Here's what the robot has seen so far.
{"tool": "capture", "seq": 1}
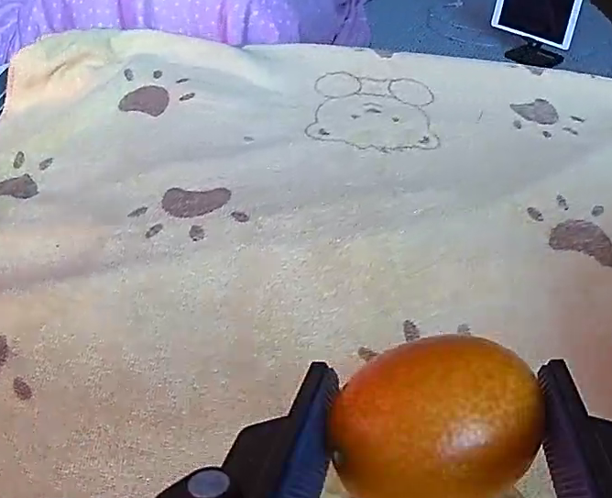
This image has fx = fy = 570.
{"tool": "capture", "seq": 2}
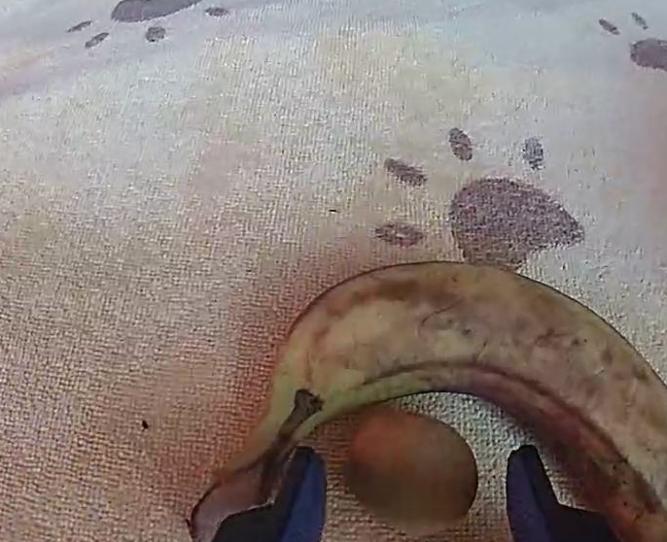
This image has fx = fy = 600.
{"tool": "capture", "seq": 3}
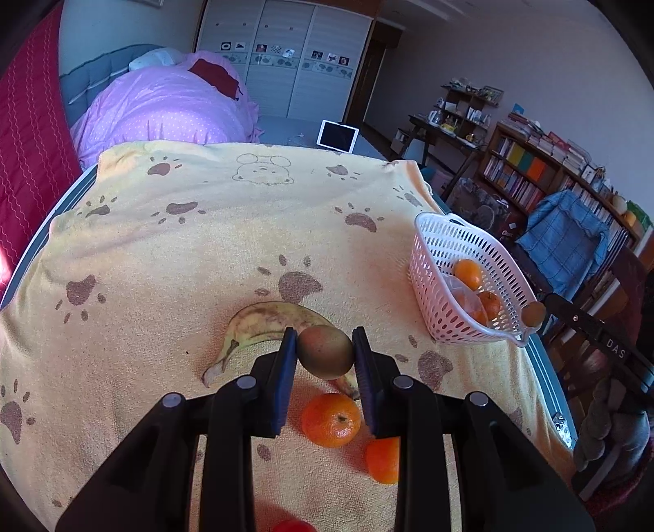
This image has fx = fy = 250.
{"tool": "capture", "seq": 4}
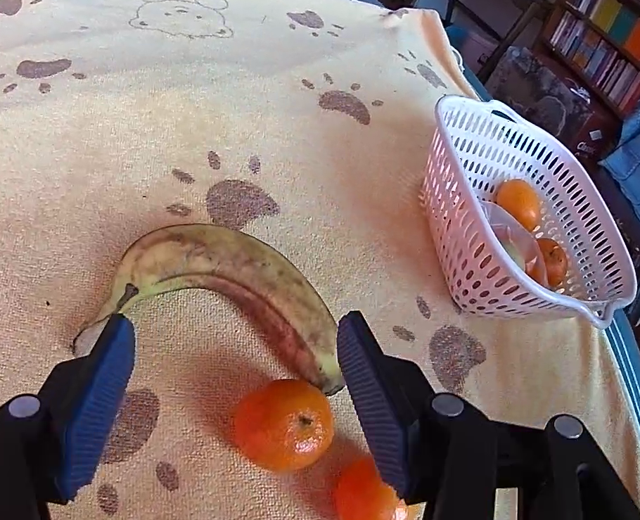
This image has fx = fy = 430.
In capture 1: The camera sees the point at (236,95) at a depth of 43.5 cm.
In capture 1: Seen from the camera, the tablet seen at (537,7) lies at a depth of 131.5 cm.
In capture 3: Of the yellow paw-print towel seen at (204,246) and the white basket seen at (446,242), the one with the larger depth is the white basket.
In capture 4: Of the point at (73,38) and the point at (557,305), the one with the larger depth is the point at (73,38).
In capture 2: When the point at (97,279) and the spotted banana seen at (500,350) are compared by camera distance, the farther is the point at (97,279).
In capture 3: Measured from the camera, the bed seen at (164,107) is 68.0 cm away.
